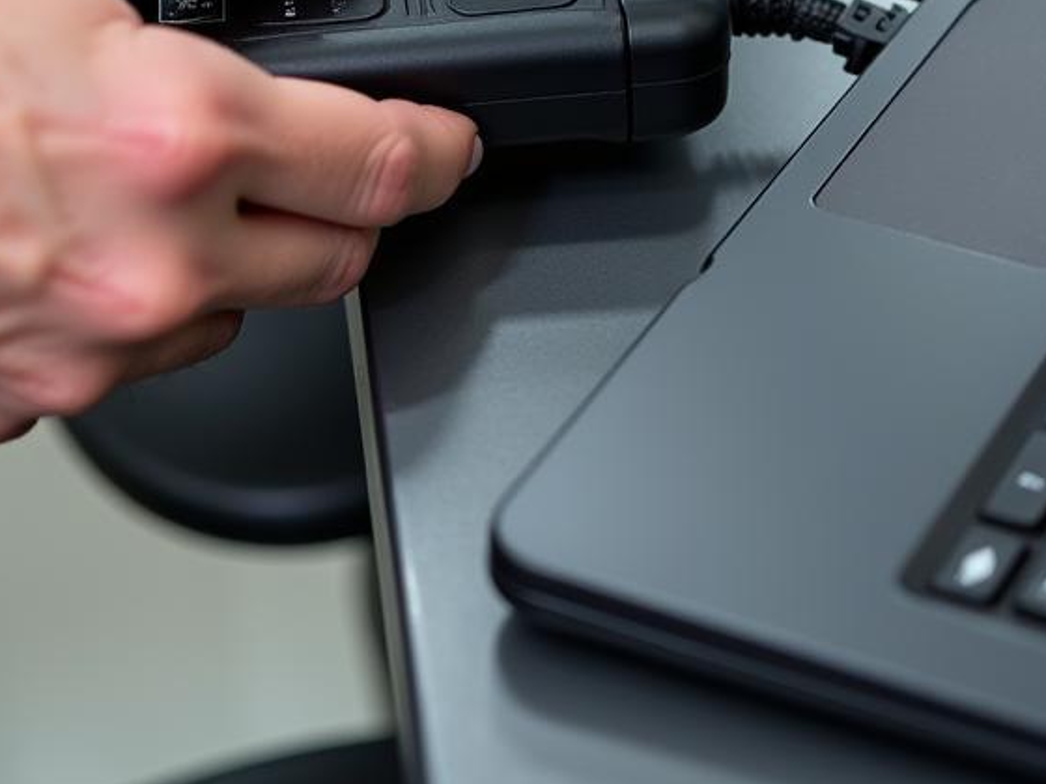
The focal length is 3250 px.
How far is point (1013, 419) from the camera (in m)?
0.605
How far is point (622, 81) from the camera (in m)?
0.669
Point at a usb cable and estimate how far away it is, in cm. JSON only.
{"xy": [822, 12], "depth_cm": 71.4}
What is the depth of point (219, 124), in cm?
61.8
